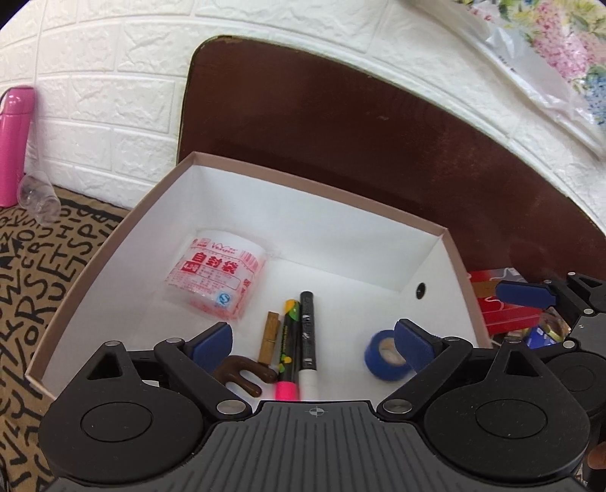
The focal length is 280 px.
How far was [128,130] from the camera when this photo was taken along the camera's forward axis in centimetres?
29.3

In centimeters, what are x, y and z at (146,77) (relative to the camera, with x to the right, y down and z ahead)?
(-20.3, -21.8, 24.8)

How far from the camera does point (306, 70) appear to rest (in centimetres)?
23.8

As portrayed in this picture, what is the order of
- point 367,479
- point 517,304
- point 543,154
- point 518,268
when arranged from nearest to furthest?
1. point 367,479
2. point 517,304
3. point 543,154
4. point 518,268

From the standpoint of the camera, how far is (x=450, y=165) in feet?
0.943

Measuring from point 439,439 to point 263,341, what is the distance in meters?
0.241

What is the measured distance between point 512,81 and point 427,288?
0.279 m

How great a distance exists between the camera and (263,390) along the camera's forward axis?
0.236 meters

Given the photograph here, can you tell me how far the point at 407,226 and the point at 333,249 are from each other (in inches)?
3.78

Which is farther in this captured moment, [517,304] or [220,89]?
[220,89]

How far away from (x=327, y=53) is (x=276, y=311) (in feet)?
0.939

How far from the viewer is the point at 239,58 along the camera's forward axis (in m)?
0.231

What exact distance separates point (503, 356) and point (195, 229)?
333 millimetres

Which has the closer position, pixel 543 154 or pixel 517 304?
pixel 517 304

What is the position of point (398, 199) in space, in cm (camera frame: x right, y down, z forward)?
(10.2, -6.8, 32.4)

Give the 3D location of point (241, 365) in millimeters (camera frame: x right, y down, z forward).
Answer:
(-67, 101, 243)

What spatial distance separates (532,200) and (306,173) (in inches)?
12.16

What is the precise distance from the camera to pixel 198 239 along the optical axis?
0.312 metres

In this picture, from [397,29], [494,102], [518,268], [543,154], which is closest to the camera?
[397,29]

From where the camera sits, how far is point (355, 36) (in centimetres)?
22.3

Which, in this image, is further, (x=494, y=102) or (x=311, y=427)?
(x=494, y=102)

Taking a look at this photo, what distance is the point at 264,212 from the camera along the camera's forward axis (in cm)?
32.1

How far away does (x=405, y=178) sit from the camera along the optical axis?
1.001 feet
